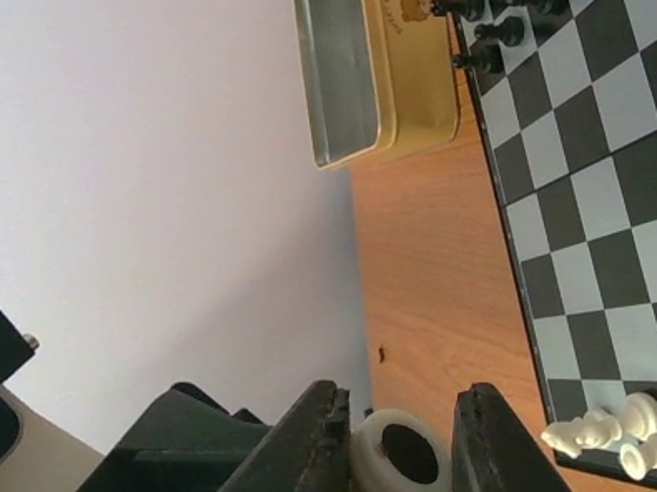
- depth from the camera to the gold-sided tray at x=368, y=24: 0.404 meters
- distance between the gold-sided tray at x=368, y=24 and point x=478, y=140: 0.102 meters
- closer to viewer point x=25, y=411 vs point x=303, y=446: Point x=303, y=446
